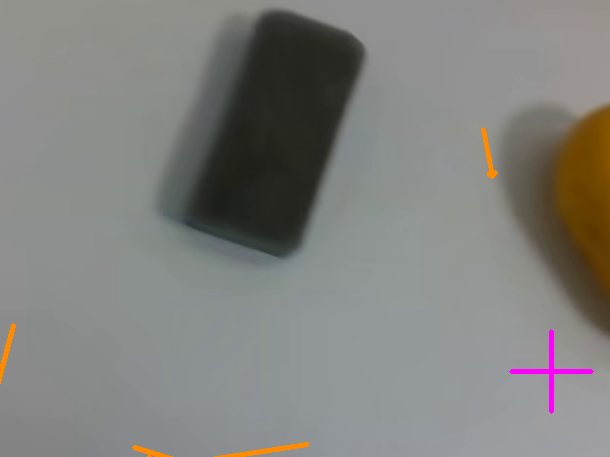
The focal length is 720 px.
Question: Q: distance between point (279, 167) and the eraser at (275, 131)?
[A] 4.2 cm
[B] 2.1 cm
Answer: B

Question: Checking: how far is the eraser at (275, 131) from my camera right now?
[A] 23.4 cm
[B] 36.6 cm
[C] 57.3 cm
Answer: B

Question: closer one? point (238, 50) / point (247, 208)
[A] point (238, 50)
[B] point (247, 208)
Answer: B

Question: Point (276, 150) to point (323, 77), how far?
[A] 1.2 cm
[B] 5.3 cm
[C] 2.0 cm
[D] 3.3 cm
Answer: B

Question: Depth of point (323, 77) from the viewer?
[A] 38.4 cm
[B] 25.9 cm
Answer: A

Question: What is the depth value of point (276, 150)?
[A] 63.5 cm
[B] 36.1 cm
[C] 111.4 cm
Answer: B

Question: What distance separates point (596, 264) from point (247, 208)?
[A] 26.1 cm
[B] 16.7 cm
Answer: B

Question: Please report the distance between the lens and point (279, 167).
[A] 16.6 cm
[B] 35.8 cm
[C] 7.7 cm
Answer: B

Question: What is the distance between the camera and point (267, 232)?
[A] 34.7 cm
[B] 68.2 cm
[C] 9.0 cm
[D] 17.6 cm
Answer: A

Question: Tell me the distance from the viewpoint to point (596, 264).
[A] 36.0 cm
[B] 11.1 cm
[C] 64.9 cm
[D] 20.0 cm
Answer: A

